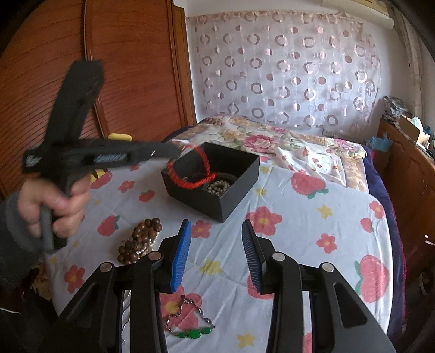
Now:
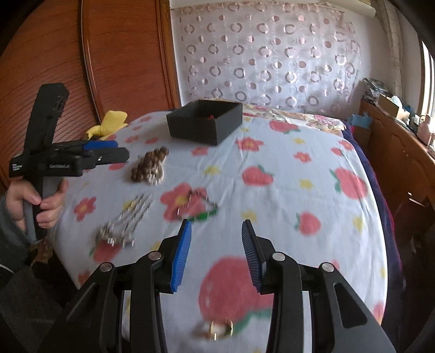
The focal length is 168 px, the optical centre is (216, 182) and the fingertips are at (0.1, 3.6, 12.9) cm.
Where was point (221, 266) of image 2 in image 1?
out of view
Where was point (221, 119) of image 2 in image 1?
[228, 191]
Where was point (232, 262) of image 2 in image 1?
out of view
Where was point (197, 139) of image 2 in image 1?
[199, 209]
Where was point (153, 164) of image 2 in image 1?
[142, 247]
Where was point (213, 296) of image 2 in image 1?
out of view
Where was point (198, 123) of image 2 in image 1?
[200, 195]
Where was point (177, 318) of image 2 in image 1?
out of view
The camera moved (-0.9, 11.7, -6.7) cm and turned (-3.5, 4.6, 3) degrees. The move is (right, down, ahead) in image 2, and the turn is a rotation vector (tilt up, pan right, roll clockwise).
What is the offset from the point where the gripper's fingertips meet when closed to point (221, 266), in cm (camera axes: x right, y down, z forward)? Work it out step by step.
Same point in image 1: out of view, so can't triangulate
Depth by eye ~ 15.3 cm
Right of the camera ~ 0.5 cm
Down from the camera ~ 8.4 cm
Offset = (right, down, depth) - fingertips = (0.5, 8.4, 15.3) - (0.1, 3.6, 12.9) = (0.4, 4.8, 2.4) cm
Between the fingers? no
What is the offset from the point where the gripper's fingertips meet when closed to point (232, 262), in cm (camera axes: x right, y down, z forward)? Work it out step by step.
Same point in image 1: out of view, so can't triangulate
Depth by eye ~ 15.6 cm
Right of the camera ~ 1.6 cm
Down from the camera ~ 8.0 cm
Offset = (right, down, depth) - fingertips = (1.6, 8.0, 15.6) - (0.1, 3.6, 12.9) = (1.5, 4.4, 2.7) cm
Between the fingers? no
